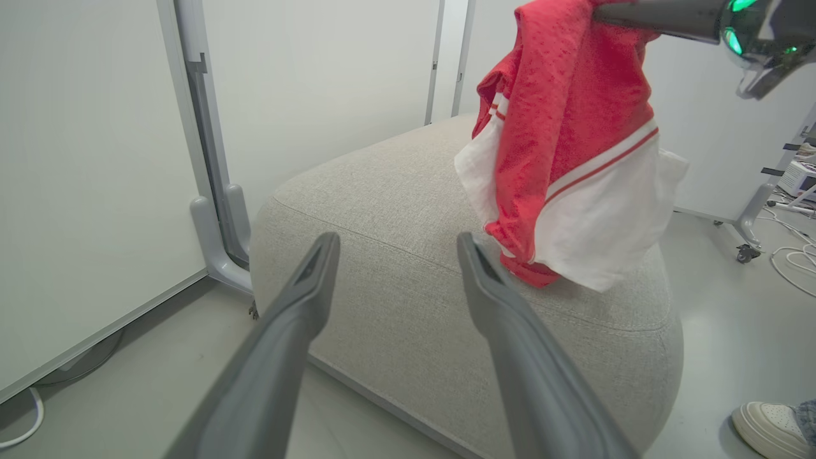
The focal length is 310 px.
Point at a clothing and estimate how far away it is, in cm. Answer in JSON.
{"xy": [570, 177], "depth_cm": 24.4}
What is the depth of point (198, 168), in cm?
60.6
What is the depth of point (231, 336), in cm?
62.5
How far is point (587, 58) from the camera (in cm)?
22.0
